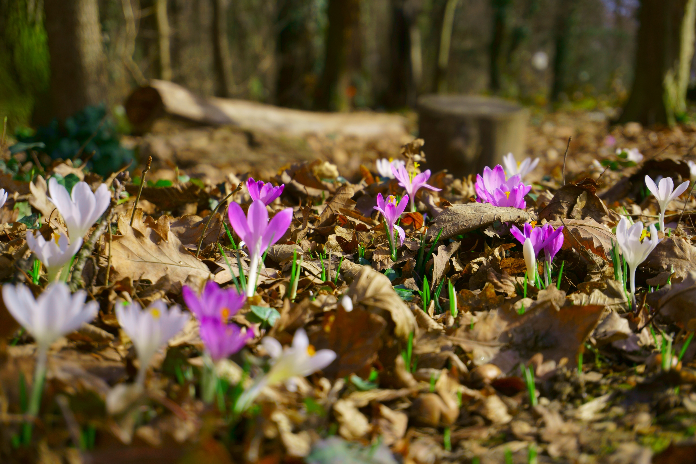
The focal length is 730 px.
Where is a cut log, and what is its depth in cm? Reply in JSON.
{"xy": [252, 115], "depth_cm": 291.9}
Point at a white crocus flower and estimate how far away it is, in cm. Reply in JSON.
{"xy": [287, 365], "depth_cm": 53.7}
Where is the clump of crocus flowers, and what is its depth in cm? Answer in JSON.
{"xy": [216, 328], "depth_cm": 54.5}
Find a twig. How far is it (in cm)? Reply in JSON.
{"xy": [93, 240], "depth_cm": 64.5}
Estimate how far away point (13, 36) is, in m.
2.332
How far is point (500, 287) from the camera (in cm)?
76.6
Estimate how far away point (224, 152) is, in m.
2.592
